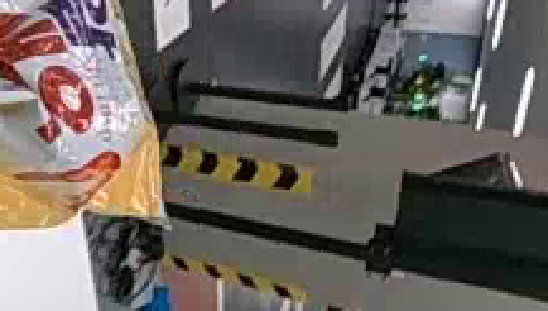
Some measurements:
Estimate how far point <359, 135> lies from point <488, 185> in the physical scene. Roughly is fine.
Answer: 128 centimetres.
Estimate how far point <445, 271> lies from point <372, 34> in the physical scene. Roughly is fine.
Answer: 1191 centimetres.
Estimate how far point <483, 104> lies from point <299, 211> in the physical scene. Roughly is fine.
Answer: 1088 centimetres.
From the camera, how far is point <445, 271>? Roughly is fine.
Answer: 163 centimetres.
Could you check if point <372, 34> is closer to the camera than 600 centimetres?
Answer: Nope.
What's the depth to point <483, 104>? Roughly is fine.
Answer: 1258 centimetres.
